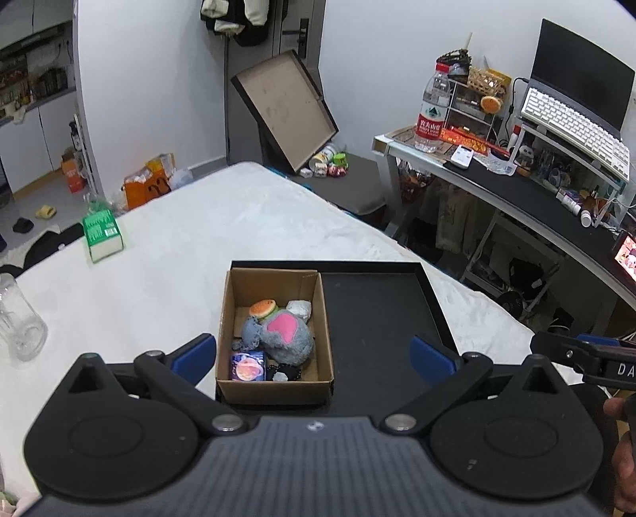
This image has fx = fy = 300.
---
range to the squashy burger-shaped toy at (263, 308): 0.449 m
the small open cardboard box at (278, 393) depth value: 0.342 m
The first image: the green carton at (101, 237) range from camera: 0.550 m
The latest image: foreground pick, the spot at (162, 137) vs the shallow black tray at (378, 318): The shallow black tray at (378, 318)
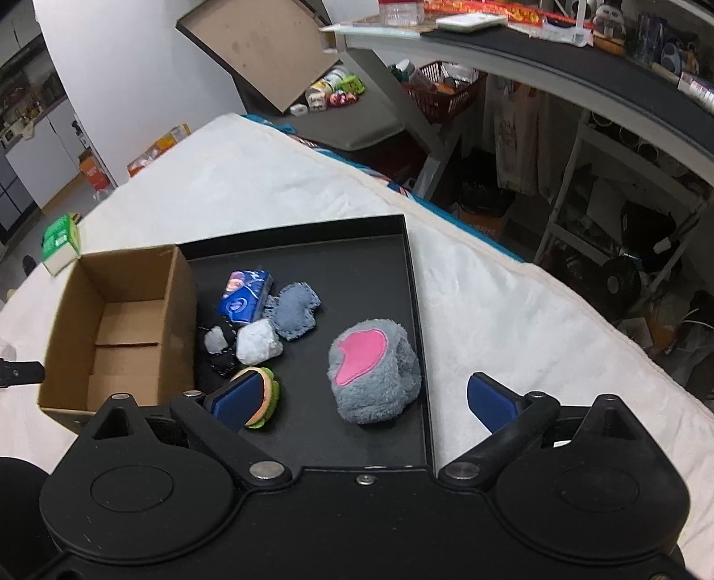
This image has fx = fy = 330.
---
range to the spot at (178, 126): 1.253 m
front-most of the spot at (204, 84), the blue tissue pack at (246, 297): The blue tissue pack at (246, 297)
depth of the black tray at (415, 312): 0.305 m
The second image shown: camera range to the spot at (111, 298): 0.323 m
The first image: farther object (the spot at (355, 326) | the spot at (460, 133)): The spot at (460, 133)
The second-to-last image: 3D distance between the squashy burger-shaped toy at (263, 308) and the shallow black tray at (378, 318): 0.203 m
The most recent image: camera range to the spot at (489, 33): 0.268 m
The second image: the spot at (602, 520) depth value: 0.037 m
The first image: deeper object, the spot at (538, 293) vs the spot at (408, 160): The spot at (538, 293)
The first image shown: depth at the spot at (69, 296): 0.478 m
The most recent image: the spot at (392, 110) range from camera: 0.532 m
